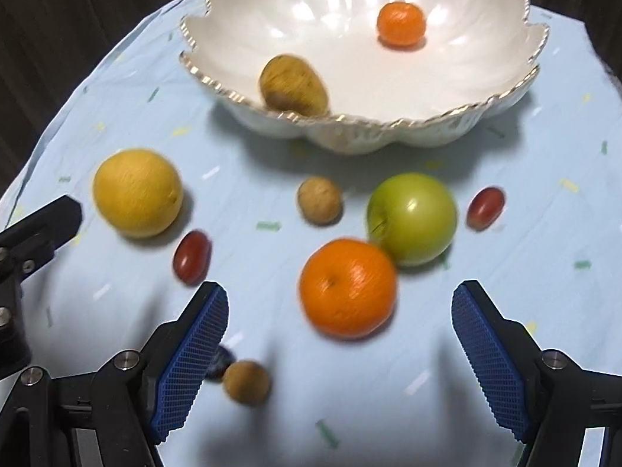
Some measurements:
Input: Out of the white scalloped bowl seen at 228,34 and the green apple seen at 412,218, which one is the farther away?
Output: the white scalloped bowl
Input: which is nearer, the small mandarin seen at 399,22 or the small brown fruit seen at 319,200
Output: the small brown fruit
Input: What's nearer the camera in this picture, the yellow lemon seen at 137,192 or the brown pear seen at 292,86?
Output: the yellow lemon
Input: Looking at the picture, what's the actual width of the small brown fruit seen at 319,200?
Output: approx. 2.6 centimetres
